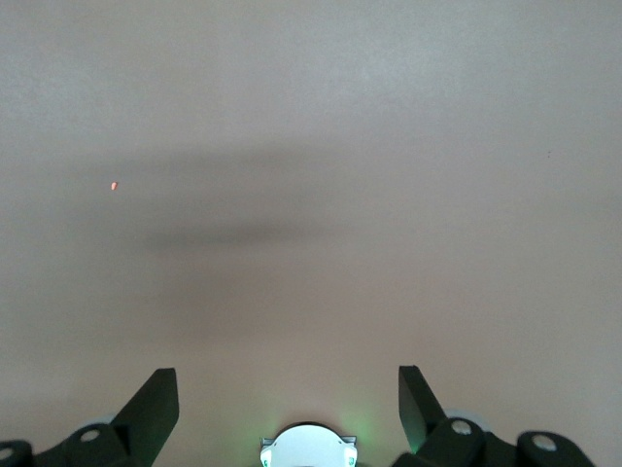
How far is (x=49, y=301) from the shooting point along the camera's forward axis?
2.062ft

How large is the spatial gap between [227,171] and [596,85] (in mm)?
533

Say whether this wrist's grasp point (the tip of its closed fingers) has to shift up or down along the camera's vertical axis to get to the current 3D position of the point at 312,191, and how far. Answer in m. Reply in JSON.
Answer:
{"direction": "up", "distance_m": 0.126}

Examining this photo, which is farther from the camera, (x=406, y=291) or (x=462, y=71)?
(x=406, y=291)

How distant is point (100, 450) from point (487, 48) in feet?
1.929

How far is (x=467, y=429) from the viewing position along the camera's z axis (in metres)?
0.101

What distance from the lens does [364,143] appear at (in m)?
0.545

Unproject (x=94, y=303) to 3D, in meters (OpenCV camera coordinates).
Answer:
(-0.369, 0.115, 0.629)

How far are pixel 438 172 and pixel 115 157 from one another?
481mm

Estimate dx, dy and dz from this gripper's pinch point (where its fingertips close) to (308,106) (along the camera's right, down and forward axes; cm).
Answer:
(0.4, -24.1, 36.7)

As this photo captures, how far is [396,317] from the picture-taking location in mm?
633

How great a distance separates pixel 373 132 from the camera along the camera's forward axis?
0.541 m

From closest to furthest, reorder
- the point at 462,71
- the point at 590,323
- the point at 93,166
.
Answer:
the point at 462,71, the point at 93,166, the point at 590,323

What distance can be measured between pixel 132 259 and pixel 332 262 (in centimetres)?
32.3

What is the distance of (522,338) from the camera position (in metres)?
0.643

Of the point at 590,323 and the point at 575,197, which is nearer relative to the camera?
the point at 575,197

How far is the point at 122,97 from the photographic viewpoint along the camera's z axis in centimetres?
52.9

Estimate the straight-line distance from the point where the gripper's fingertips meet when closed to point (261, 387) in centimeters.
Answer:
56.6

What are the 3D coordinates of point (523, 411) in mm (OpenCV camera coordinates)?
(390, 327, 691)

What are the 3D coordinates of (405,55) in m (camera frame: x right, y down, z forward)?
(0.126, -0.244, 0.509)

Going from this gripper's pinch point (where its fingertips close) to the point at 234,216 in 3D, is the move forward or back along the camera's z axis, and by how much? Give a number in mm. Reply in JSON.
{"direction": "forward", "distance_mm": 417}

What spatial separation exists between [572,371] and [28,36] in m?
1.001

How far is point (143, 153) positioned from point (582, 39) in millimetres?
630

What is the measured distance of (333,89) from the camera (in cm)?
52.3

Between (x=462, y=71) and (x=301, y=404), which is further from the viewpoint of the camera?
(x=301, y=404)

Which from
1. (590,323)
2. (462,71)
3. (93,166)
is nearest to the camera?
(462,71)

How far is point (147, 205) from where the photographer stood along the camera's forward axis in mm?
577
